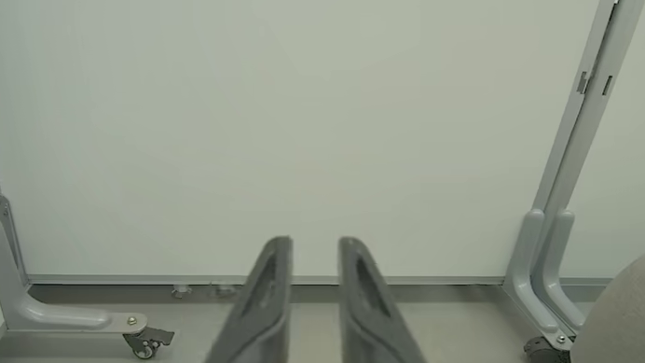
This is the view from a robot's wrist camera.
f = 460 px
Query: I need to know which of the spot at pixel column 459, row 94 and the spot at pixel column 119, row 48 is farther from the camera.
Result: the spot at pixel column 459, row 94
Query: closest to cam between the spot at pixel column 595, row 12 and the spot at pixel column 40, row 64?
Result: the spot at pixel column 40, row 64
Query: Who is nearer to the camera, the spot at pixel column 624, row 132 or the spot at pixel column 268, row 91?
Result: the spot at pixel column 268, row 91
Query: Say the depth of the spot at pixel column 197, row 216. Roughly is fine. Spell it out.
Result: thirty-one inches
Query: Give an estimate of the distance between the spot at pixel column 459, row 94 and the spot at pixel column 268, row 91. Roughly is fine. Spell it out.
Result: twelve inches
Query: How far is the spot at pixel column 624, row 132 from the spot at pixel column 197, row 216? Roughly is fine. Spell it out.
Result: thirty-one inches
